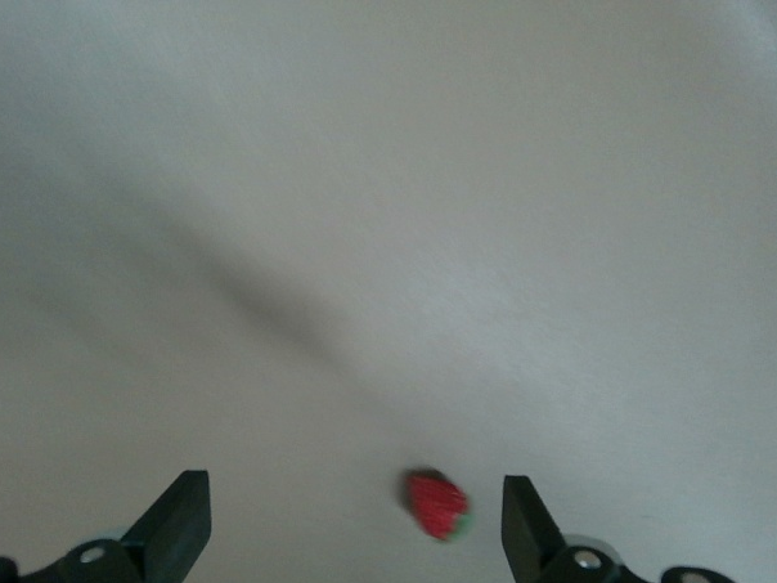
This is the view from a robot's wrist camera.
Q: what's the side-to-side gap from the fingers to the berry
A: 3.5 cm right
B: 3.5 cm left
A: A
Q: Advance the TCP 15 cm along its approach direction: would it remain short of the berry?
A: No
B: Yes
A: A
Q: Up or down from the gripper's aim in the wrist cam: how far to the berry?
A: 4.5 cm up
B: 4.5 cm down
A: B
